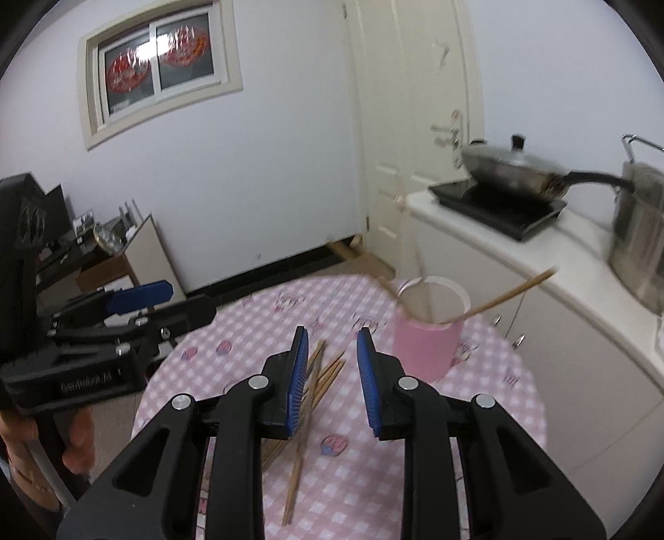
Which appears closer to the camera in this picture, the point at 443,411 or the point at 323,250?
the point at 443,411

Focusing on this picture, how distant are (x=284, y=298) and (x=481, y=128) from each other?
91.3cm

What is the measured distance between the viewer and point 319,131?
146.8 centimetres

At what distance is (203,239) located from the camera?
4.905ft

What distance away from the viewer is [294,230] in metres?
1.741

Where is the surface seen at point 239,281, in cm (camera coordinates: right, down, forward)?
(-64.3, 7.1, 173.2)

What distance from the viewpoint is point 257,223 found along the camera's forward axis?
5.268ft

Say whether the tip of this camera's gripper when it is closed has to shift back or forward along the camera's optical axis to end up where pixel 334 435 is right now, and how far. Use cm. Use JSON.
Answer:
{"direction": "forward", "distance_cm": 11.8}

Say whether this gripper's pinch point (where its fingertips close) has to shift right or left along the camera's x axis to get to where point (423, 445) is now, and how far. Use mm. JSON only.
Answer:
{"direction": "right", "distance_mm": 23}

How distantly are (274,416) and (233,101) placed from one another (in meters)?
1.604

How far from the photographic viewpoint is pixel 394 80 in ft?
3.326

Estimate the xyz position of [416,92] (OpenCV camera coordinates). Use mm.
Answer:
(399, -826, 936)

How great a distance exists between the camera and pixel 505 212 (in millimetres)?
437

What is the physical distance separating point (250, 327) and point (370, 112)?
141.8 centimetres

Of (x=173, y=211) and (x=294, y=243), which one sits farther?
(x=294, y=243)

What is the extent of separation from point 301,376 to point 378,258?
181.3 cm

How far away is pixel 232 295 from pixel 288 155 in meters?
1.015

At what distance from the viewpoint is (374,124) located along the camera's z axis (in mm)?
1322

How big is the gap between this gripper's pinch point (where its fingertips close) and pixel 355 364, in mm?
221

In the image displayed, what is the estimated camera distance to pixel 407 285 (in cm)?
28.3

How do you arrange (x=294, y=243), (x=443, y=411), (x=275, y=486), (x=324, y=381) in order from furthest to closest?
(x=294, y=243) → (x=324, y=381) → (x=275, y=486) → (x=443, y=411)

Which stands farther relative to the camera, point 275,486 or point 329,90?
point 329,90

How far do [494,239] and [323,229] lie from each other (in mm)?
1472

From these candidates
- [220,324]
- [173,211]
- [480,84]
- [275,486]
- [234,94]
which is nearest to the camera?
[275,486]

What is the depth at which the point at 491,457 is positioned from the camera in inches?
1.69

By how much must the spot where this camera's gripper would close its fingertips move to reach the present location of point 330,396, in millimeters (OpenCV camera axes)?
(-2, 119, 162)

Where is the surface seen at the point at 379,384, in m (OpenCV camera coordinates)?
(0.017, 0.039, 0.082)
